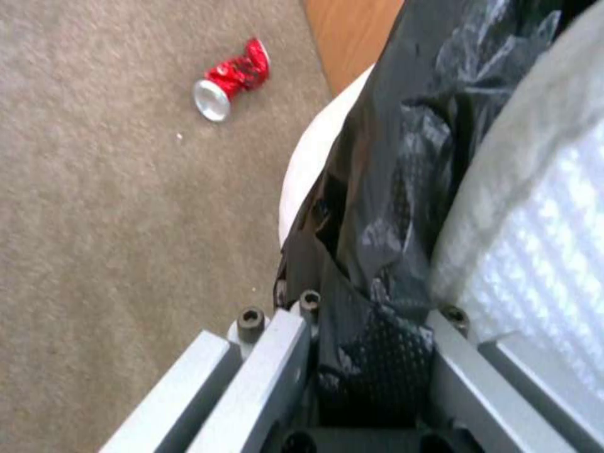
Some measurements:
As for the spot at (262, 281) and the spot at (416, 341), the farther away is the spot at (262, 281).
The depth at the spot at (73, 83) is 0.394m.
In the real scene, the spot at (72, 195) and the spot at (341, 22) are separated by 0.434m, point to point.
The distance from the camera to the spot at (72, 195) is 0.369m.
As for the spot at (477, 387) and the spot at (169, 331), the farther away is the spot at (169, 331).
In this image, the depth of the spot at (341, 22) is roughly 0.507m.
Taking depth into account, the spot at (416, 341) and the spot at (262, 281) are 0.381m apart.
